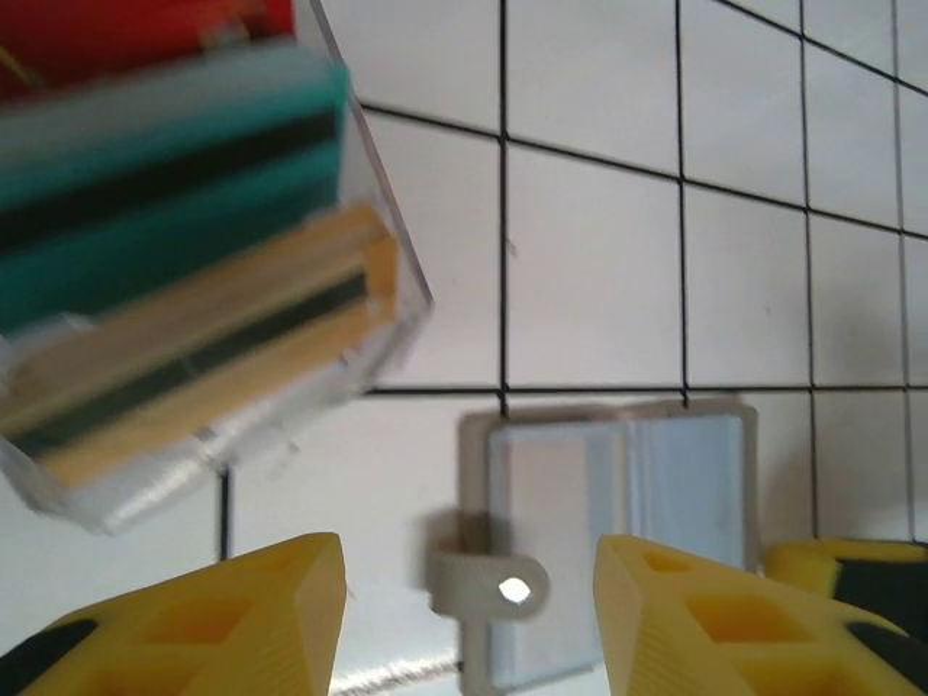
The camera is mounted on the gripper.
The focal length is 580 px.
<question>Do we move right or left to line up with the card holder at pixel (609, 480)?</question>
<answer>Right</answer>
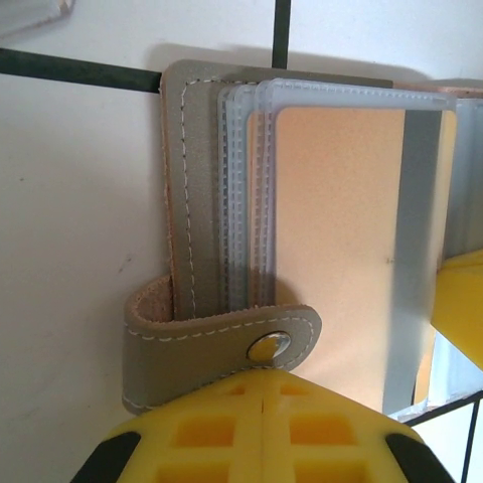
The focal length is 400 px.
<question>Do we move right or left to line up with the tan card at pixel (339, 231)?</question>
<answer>Right</answer>
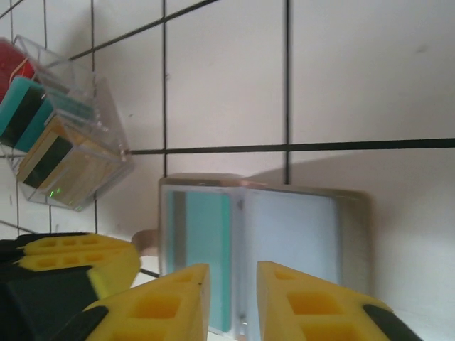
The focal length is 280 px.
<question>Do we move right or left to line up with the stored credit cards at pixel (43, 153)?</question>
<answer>Left</answer>
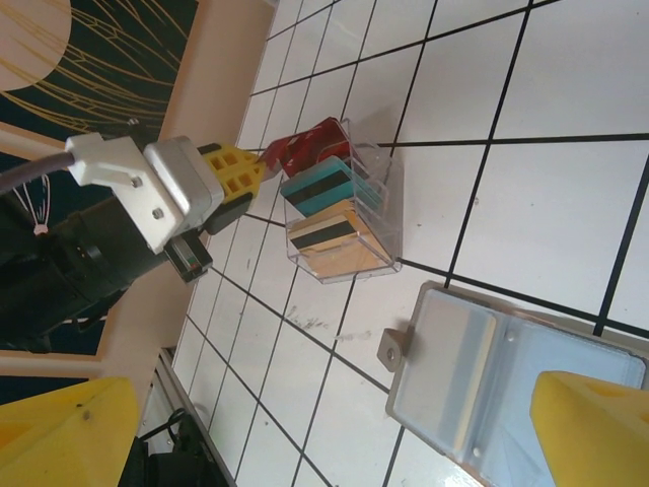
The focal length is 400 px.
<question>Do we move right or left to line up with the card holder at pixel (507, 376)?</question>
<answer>Right</answer>
